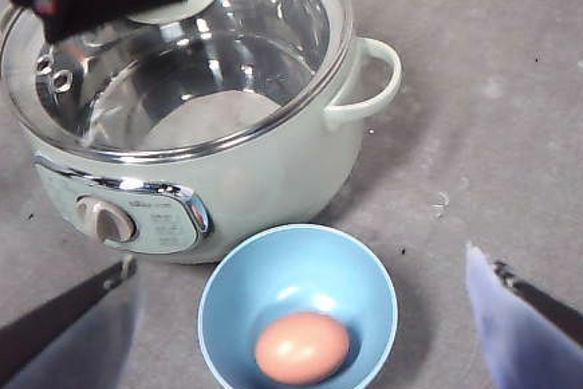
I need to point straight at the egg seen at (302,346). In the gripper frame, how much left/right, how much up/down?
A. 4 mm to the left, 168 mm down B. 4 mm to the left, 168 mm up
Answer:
A.
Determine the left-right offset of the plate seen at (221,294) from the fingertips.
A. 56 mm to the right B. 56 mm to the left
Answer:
B.
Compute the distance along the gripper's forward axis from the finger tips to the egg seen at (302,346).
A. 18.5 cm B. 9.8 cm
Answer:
A.
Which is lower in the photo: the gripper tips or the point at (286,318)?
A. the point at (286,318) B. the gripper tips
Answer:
A.
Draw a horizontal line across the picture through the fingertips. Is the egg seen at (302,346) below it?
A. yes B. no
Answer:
A.
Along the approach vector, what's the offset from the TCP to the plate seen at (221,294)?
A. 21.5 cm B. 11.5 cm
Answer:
A.
